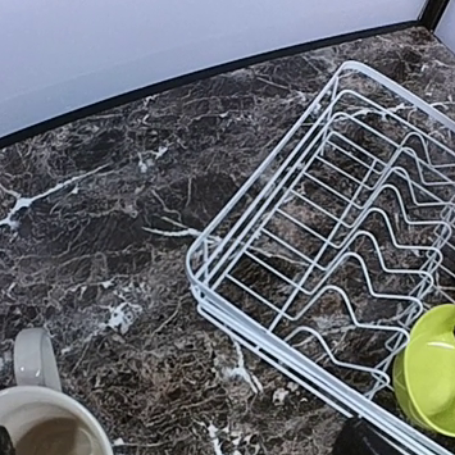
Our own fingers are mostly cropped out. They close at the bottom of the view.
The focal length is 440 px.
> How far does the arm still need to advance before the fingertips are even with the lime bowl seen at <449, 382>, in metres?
0.173 metres
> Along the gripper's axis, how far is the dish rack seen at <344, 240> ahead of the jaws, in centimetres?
32.6 centimetres
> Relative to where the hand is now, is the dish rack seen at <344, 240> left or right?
Right
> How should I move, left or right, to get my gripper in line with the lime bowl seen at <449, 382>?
Right
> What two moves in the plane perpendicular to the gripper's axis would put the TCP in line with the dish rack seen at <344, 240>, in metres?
0.181 metres right; 0.111 metres down
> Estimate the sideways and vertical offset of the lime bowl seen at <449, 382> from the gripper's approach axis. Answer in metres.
0.252 metres right; 0.180 metres down
